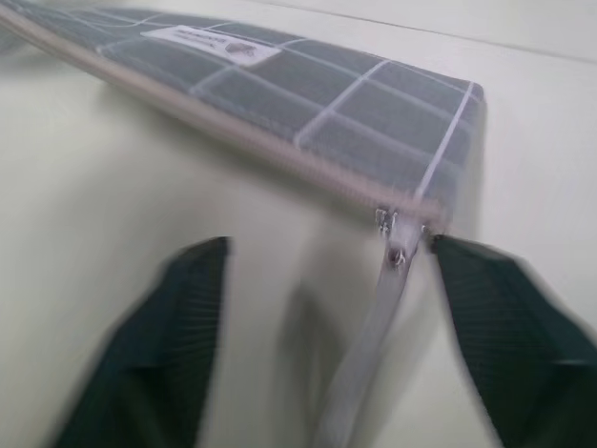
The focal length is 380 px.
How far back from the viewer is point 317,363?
0.356 feet

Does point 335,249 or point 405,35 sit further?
point 405,35

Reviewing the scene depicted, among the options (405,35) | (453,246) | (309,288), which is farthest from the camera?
(405,35)

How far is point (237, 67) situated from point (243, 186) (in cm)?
4.8

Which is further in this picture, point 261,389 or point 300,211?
point 300,211

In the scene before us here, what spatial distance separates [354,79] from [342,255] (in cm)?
8.5

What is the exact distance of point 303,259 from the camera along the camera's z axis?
0.13 meters

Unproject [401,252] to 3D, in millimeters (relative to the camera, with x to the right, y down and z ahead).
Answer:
(26, 7, 95)

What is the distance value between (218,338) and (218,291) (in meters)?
0.01

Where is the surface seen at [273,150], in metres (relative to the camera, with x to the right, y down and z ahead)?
(-0.007, -0.021, 0.108)

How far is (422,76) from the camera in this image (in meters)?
0.20

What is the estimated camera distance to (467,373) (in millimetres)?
79

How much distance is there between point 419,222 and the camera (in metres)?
0.10

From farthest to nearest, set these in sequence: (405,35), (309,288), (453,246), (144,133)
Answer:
(405,35) → (144,133) → (309,288) → (453,246)

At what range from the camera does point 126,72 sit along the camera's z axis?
0.12 metres

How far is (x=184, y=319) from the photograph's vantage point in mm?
68

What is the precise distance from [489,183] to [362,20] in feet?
0.58

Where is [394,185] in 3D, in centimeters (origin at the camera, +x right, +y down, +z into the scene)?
(2.6, -1.1, 10.4)

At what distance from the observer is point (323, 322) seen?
11.7 centimetres

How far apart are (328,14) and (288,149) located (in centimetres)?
22.0

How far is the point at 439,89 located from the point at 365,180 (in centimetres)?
11.9

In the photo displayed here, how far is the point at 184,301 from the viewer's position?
69 millimetres
